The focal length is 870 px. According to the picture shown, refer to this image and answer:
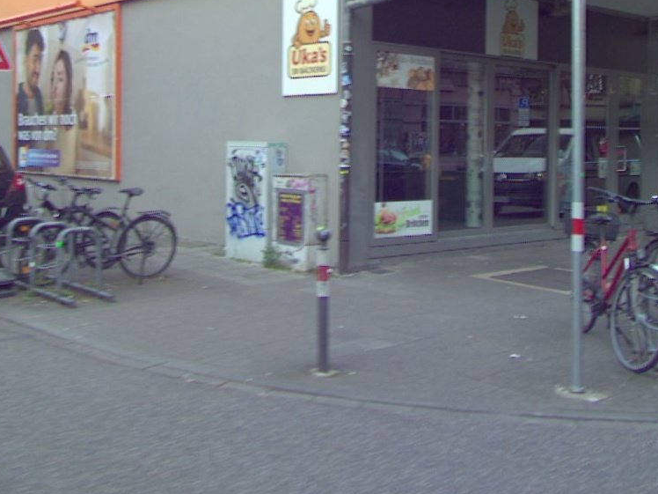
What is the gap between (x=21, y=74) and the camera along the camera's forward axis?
50.9 feet

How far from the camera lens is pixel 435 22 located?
35.0ft

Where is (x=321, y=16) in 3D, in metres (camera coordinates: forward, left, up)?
(10.02, 0.08, 2.56)

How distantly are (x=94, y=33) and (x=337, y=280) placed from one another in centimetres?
680

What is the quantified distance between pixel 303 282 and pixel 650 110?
8.14 metres

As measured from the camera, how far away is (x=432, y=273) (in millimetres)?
9902

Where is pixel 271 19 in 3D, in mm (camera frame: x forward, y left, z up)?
(10650, 705, 2700)

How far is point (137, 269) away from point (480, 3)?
18.3 feet

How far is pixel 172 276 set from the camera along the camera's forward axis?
9.16 m

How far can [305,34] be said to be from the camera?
1023 centimetres

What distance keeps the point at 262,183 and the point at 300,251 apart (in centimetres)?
95

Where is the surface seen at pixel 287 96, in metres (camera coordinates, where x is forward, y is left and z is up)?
(10.58, 0.51, 1.75)

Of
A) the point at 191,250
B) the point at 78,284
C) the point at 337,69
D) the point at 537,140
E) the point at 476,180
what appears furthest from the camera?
the point at 537,140

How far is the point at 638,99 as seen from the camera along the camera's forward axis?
48.9ft

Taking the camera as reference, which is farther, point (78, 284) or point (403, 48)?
point (403, 48)

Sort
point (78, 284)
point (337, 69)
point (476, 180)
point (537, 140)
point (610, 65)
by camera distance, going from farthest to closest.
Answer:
point (537, 140) > point (610, 65) > point (476, 180) > point (337, 69) > point (78, 284)

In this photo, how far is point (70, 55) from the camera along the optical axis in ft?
46.2

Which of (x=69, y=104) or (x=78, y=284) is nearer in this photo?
(x=78, y=284)

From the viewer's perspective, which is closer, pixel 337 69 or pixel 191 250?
pixel 337 69

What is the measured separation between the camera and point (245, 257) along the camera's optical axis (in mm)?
10609

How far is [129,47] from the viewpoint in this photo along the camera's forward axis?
1290 centimetres

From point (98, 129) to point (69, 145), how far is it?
3.19ft

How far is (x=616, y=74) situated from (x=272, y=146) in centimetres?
623
